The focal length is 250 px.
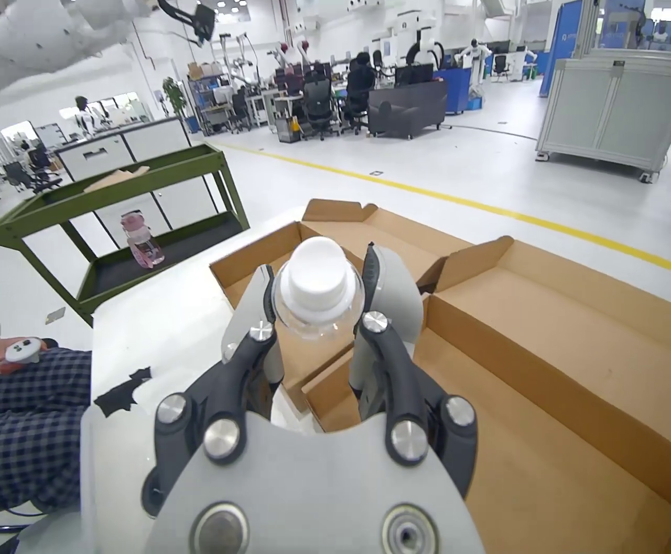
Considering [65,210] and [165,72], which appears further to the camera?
[165,72]

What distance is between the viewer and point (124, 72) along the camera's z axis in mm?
4406

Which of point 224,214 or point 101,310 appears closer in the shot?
point 101,310

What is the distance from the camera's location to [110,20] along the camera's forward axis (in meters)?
0.389

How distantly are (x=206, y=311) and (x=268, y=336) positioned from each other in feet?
1.508

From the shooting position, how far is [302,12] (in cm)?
526.3

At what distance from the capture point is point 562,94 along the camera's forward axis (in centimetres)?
175.3

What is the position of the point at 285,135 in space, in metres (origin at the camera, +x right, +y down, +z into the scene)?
(-0.700, -2.192, 4.153)

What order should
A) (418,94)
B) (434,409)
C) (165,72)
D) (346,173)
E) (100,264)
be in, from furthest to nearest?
(165,72), (418,94), (346,173), (100,264), (434,409)

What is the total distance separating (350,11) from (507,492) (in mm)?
6887

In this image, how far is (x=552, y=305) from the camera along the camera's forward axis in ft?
1.119

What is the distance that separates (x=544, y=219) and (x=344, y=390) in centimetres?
194.4

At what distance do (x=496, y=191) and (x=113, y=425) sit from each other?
2.420 metres

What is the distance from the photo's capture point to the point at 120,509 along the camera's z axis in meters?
0.255

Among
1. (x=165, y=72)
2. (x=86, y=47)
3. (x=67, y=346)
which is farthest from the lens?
(x=165, y=72)

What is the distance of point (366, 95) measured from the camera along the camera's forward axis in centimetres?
375.0

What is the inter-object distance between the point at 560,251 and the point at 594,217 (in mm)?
540

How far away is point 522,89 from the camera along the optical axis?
4.803 metres

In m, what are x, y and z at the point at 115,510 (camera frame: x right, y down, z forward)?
(-0.243, 0.280, 0.254)

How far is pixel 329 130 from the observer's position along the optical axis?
13.686ft

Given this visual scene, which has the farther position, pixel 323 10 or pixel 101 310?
pixel 323 10

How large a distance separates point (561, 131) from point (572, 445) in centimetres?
273.1

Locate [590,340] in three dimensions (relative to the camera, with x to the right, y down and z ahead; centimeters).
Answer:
(31.6, 8.9, 27.6)
